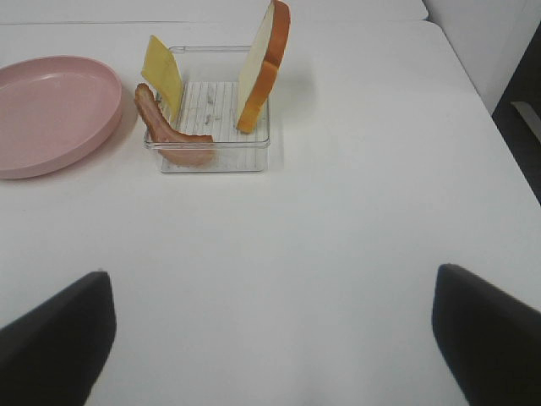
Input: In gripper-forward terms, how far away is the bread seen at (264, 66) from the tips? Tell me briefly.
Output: About 35.8 centimetres along the axis.
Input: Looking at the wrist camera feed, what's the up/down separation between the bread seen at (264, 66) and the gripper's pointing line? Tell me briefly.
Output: 3.3 centimetres up in the wrist view.
